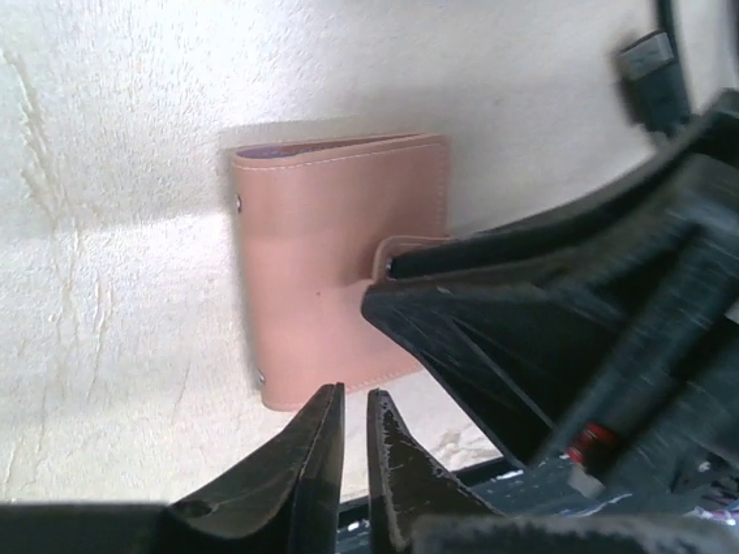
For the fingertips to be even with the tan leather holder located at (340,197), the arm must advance 0.08 m.
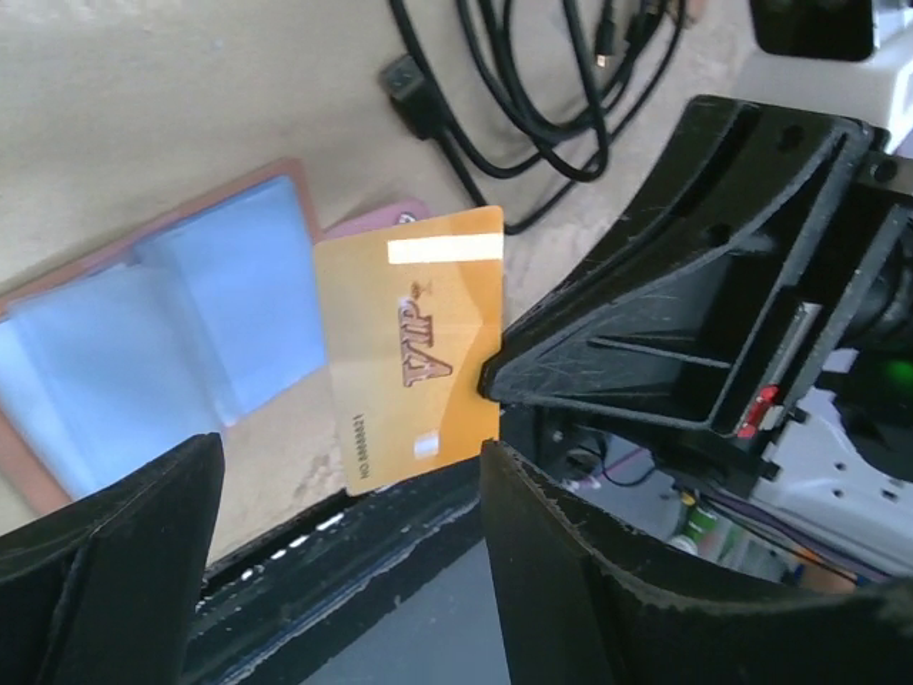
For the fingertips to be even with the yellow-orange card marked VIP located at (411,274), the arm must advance 0.04 m.
